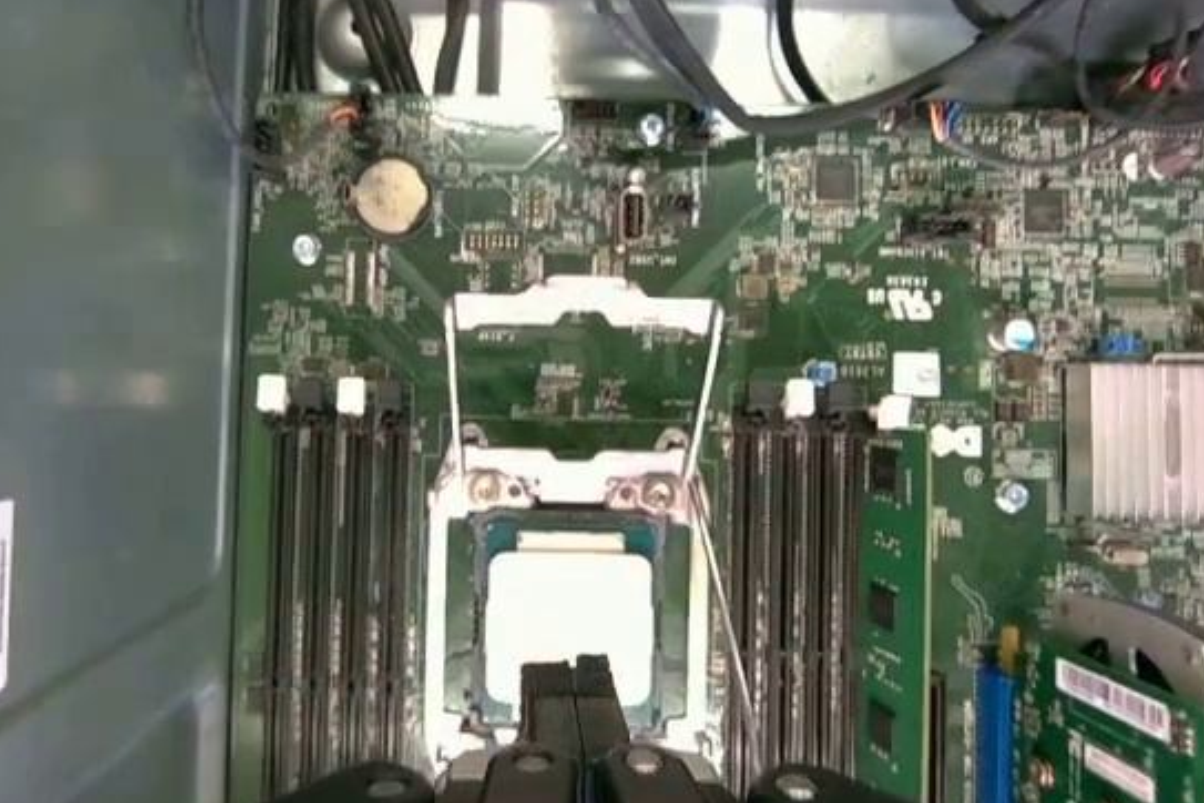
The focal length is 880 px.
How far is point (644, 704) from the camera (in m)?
0.23
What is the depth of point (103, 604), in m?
0.17
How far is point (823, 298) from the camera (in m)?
0.24
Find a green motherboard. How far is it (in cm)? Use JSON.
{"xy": [559, 338], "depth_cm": 24.1}
